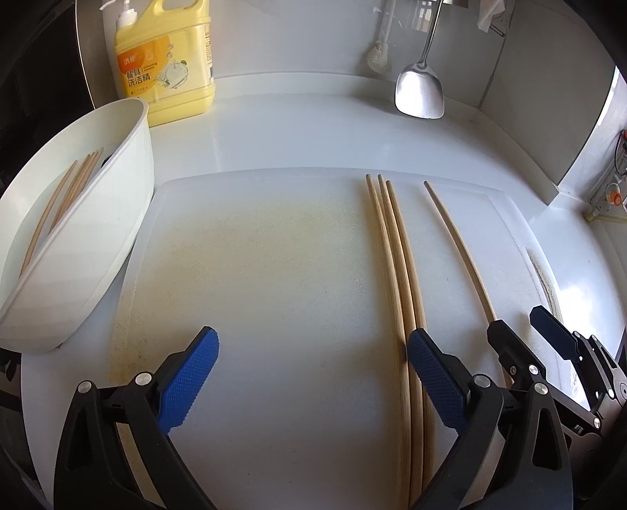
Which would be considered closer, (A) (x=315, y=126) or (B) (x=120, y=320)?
(B) (x=120, y=320)

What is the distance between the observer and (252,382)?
0.347 ft

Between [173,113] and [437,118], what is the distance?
1.450 ft

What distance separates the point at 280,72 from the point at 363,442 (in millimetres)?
456

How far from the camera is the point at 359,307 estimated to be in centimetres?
13.1

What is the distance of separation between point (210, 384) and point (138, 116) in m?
0.240

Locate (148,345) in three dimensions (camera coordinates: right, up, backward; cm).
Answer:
(-9.4, -4.7, -10.8)

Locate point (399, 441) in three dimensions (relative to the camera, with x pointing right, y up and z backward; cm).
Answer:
(4.3, -9.0, -9.1)

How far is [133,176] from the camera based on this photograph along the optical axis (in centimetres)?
12.3

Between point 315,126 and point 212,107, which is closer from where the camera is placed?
point 315,126

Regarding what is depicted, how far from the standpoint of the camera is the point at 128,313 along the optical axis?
4.54 inches

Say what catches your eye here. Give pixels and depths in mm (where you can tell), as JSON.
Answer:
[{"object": "yellow detergent bottle", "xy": [165, 59]}, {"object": "single chopstick", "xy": [457, 239], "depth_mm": 166}, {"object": "white cutting board", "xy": [274, 275], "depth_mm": 138}, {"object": "metal spatula", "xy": [419, 90], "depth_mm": 278}, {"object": "white bowl", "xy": [94, 243]}]

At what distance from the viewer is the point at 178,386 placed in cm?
6.8

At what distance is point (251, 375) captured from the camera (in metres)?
0.108

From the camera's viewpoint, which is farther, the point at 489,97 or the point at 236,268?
the point at 489,97

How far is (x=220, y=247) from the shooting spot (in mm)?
145

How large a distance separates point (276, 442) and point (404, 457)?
64 millimetres

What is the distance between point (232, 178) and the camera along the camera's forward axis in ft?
0.596
